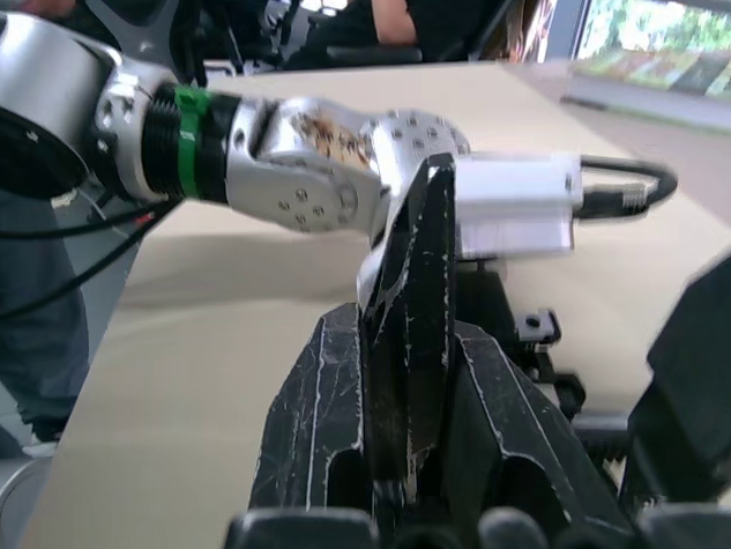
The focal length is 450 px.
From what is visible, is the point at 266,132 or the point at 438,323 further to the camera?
the point at 266,132

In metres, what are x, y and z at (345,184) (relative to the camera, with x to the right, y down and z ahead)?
(-0.009, -0.041, 0.208)

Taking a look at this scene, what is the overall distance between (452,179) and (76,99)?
0.645 feet

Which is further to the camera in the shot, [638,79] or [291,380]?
[638,79]

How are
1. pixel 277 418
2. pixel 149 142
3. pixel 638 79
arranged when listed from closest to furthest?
1. pixel 277 418
2. pixel 149 142
3. pixel 638 79

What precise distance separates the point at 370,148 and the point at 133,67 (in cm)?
11.9

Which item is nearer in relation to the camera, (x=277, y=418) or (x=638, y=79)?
(x=277, y=418)

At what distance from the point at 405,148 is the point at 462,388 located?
0.154 meters

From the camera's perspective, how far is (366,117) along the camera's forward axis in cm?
22.2

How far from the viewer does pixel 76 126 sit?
0.646 ft

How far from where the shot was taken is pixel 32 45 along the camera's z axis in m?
0.190

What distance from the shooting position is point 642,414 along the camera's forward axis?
10.0 cm

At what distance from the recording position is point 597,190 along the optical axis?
12.7 centimetres

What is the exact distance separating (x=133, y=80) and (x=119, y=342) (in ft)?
0.422

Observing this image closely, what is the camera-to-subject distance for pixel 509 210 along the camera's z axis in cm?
10.7

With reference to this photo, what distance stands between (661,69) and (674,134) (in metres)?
0.111

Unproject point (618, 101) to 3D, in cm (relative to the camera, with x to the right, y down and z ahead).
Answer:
(26.8, -18.3, 47.5)

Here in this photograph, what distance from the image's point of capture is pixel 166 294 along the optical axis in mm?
261

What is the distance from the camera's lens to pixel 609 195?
0.128m

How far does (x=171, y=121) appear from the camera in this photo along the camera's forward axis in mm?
205

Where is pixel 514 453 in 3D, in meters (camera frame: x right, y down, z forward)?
(0.019, 0.023, 0.058)

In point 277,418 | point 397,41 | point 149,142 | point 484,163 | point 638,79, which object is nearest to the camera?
point 277,418

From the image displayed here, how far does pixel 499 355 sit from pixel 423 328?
0.046 feet
